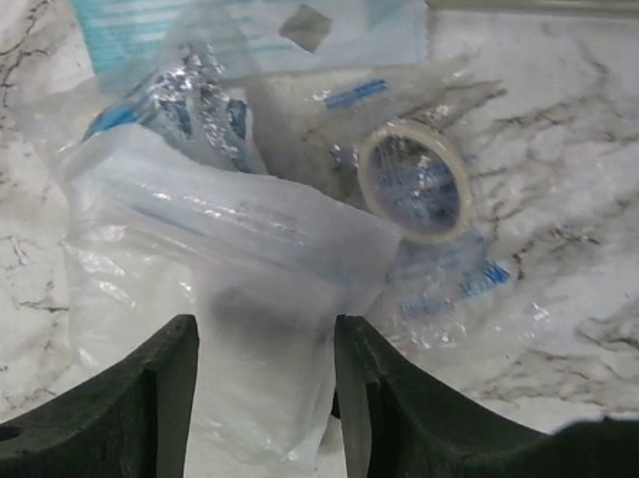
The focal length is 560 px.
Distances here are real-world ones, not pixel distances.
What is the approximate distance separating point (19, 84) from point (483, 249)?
15.7 cm

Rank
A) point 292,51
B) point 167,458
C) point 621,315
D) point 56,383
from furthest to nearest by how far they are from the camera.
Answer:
point 56,383 → point 621,315 → point 292,51 → point 167,458

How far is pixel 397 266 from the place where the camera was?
16.7 centimetres

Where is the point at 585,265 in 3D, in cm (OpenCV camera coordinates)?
(8.0, 0.8, 17.2)

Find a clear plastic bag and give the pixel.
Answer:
[232, 241]

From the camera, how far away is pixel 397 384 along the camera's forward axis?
9.5 centimetres

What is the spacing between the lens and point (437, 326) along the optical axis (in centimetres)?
17.5

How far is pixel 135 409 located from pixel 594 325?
0.477ft

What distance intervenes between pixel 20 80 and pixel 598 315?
199 mm

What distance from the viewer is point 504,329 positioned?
182 mm

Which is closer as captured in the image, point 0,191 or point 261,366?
point 261,366

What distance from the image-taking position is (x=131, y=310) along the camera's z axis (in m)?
0.162

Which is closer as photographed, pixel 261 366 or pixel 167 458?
pixel 167 458

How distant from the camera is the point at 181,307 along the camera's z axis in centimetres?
15.7

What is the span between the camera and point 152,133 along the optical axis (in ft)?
0.507

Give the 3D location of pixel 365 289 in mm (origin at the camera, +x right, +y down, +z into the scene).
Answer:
(12, 14, 154)

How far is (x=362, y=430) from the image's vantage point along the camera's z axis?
0.368 feet

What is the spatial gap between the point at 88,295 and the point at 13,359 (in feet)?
0.266
